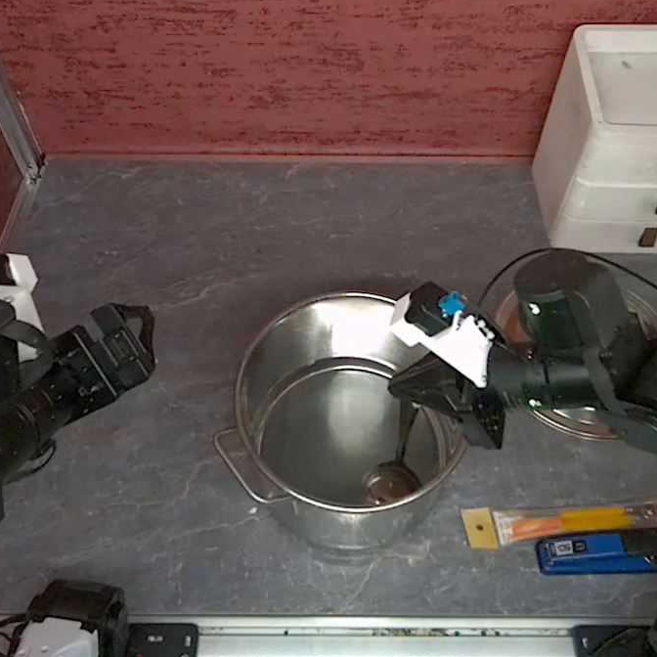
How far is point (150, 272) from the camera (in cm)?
108.4
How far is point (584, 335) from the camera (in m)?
0.511
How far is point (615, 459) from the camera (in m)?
0.905
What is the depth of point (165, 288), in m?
1.074
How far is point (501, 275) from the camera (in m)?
0.575
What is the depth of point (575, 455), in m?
0.906
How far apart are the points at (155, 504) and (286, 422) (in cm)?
18.5
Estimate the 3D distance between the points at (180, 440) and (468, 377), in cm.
48.4
